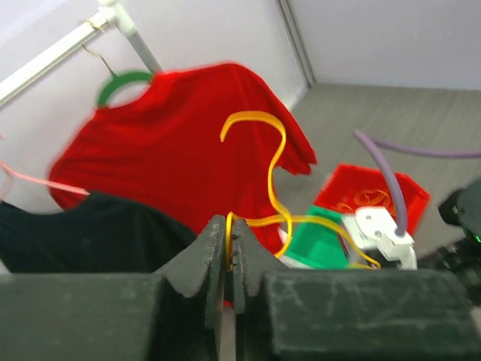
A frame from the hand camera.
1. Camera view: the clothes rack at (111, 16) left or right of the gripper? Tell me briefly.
For the clothes rack at (111, 16), it's left.
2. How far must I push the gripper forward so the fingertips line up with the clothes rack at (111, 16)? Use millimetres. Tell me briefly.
Estimated 404 millimetres.
